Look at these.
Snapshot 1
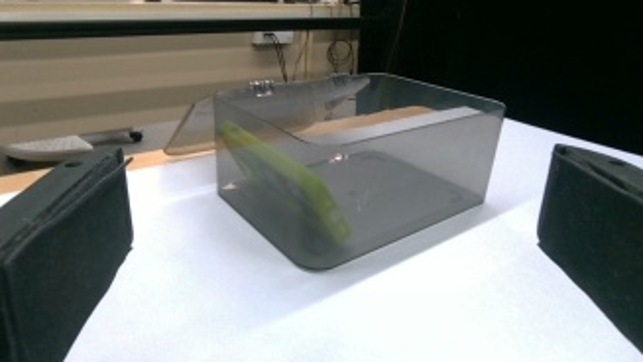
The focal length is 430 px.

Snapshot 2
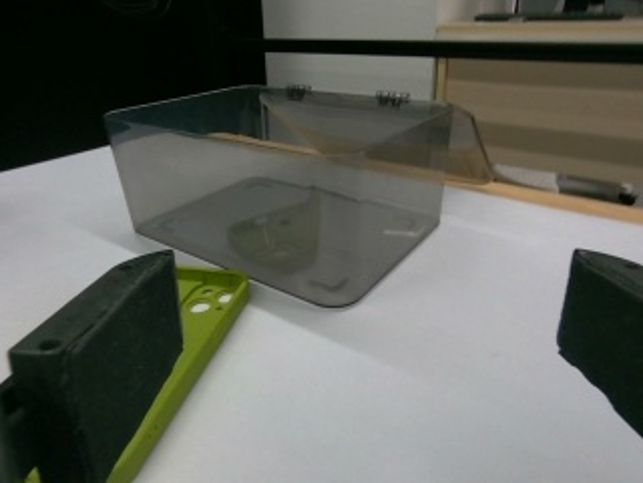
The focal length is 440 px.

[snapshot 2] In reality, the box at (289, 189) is 25 cm wide.
